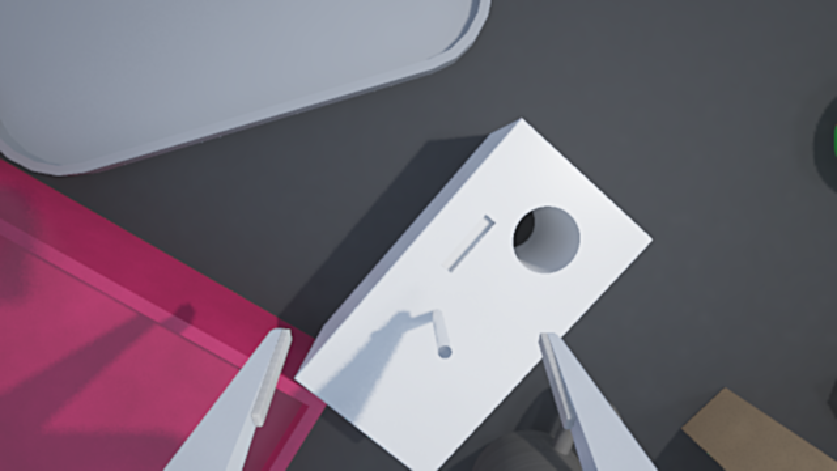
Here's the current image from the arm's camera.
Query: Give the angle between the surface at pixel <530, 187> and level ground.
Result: 0 degrees
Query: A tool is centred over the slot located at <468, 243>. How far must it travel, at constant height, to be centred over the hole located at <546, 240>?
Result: 3.3 centimeters
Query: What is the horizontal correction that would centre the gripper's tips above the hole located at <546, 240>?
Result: 6.0 centimeters
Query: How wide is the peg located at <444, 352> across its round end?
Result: 0.5 centimeters
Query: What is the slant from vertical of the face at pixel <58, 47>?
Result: 90 degrees
